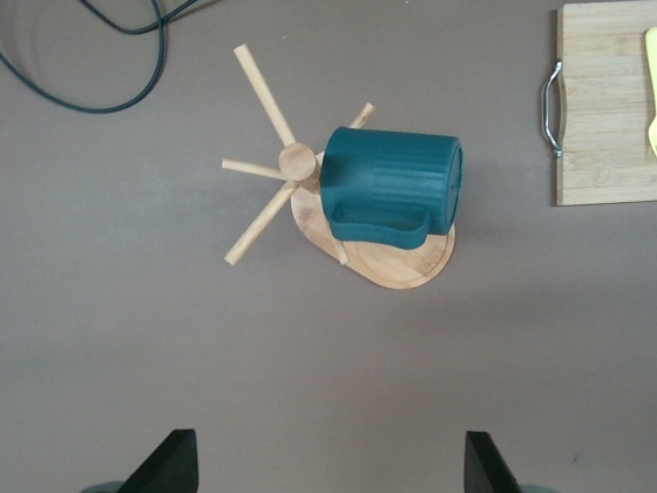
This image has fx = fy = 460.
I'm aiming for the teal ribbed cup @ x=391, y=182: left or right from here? right
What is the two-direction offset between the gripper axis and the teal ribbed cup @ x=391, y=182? Move the gripper 3.4 cm to the right and 12.4 cm up.
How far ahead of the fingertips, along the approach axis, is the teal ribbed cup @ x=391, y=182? 18.4 cm from the fingertips.
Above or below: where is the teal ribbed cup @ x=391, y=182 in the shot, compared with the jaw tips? In the shot, the teal ribbed cup @ x=391, y=182 is above the jaw tips.
